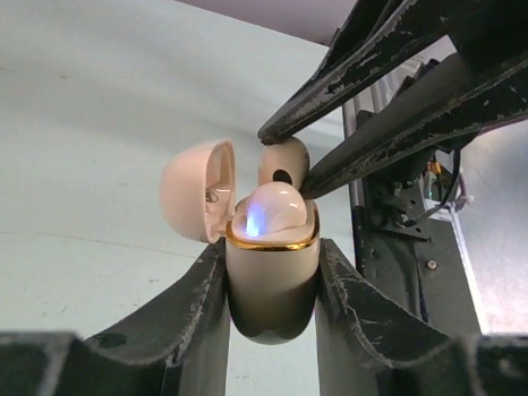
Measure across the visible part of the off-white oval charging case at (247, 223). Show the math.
True size: about 5.1 cm
Edge pixels: (197, 146), (309, 317)
Apparent size = sqrt((309 - 197)^2 + (317 - 146)^2) = 204 px
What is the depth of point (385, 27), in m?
0.119
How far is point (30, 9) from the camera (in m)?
0.583
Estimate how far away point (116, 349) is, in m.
0.069
